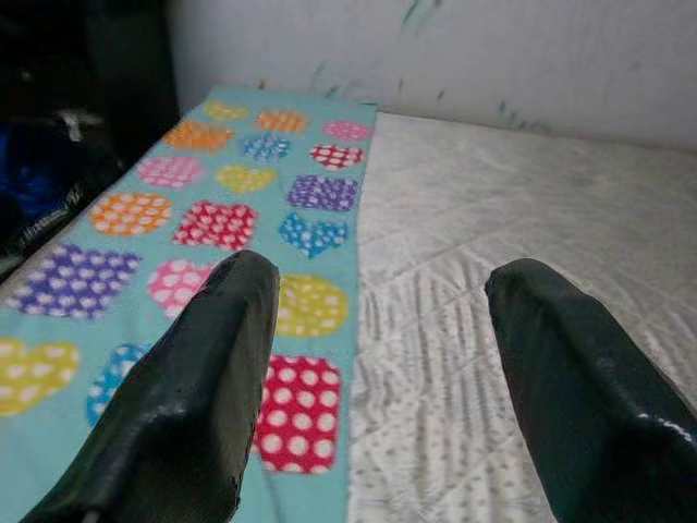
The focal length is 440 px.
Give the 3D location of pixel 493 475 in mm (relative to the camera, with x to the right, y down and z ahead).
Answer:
(155, 239, 472)

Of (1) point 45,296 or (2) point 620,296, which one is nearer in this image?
(1) point 45,296

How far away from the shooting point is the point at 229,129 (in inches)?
43.44

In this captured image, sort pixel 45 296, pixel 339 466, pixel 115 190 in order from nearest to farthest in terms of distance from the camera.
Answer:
pixel 339 466 → pixel 45 296 → pixel 115 190

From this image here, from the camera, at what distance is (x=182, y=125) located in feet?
3.57

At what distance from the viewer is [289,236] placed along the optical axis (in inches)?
30.50

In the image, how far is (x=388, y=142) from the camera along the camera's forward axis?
1.16m

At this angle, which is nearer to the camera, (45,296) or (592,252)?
(45,296)

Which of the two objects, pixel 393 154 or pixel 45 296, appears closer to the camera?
pixel 45 296

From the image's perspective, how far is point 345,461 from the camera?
1.532 ft

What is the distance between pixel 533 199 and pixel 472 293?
1.297 feet

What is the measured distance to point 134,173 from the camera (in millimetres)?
887

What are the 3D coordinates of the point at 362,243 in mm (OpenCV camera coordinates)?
(21, -21, 789)

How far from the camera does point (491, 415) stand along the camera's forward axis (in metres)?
0.53

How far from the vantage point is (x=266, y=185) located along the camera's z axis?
35.75 inches

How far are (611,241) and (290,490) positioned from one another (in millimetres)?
779

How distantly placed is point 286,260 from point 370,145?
1.724 ft

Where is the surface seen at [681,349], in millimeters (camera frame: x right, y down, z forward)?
(493, 141, 651)

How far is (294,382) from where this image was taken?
0.54 meters

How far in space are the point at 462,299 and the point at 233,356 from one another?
26.05 inches

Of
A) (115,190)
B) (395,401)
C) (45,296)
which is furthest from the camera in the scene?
(115,190)

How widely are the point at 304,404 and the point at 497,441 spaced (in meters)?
0.23

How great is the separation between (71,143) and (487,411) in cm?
118.4
